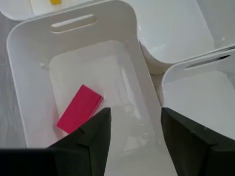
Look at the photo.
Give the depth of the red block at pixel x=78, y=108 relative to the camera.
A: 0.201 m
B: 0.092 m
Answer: A
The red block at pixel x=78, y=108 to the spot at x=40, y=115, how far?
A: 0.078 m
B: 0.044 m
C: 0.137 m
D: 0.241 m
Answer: B
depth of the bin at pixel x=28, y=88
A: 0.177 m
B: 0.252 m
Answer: A
